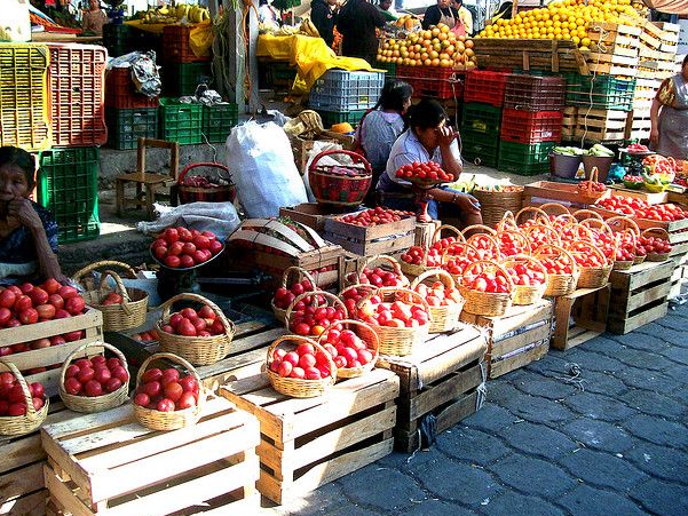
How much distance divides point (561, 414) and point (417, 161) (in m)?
2.66

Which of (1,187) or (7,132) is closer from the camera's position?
(1,187)

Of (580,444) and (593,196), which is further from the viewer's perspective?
(593,196)

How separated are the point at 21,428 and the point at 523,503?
226 cm

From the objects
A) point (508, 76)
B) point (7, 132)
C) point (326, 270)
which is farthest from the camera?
point (508, 76)

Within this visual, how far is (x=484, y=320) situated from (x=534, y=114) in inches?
260

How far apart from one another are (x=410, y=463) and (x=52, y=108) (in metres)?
4.38

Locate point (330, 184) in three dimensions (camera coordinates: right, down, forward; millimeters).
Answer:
(-108, -577, 6147)

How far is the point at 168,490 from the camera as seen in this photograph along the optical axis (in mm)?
3102

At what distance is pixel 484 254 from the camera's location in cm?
542

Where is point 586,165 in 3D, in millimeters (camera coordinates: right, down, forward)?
(2843, -1086, 9167)

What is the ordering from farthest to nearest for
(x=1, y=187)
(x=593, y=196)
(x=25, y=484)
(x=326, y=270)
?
(x=593, y=196)
(x=326, y=270)
(x=1, y=187)
(x=25, y=484)

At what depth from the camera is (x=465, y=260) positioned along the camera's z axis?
17.6ft

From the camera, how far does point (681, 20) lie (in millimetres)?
14609

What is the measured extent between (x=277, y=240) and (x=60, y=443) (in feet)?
6.80

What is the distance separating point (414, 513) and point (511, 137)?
8.39 m

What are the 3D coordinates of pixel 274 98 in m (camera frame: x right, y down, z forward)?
(-1.18, -2.69, 13.18)

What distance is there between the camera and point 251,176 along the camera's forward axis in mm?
6436

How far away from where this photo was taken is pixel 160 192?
346 inches

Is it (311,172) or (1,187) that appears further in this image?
(311,172)

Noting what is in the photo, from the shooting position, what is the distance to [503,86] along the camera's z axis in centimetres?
1120

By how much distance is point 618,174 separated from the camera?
8645 millimetres

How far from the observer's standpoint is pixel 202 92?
10135 millimetres
